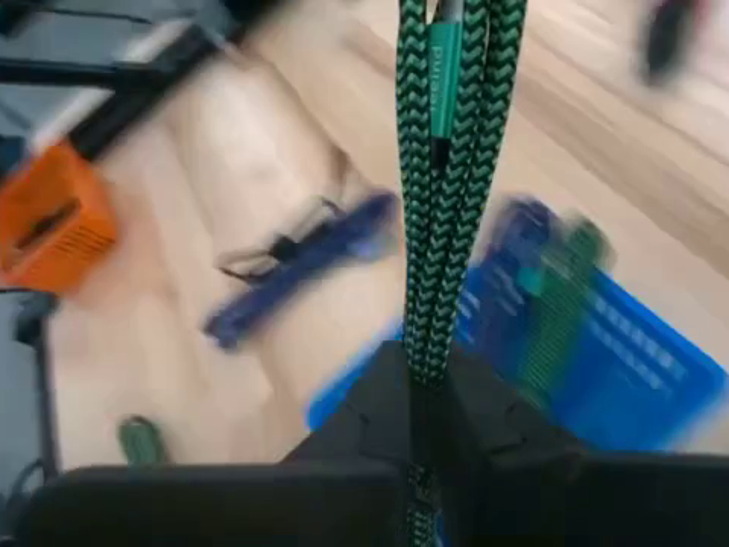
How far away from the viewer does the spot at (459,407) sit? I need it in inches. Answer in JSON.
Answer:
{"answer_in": 2.9}
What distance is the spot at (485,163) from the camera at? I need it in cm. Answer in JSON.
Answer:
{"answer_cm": 7.8}
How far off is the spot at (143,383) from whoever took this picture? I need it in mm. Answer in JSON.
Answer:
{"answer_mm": 390}
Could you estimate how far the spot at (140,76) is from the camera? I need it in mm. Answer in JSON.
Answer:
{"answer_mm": 545}
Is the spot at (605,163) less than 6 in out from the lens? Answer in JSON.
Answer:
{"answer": false}
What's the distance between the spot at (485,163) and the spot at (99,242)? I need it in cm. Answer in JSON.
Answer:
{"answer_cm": 48.4}
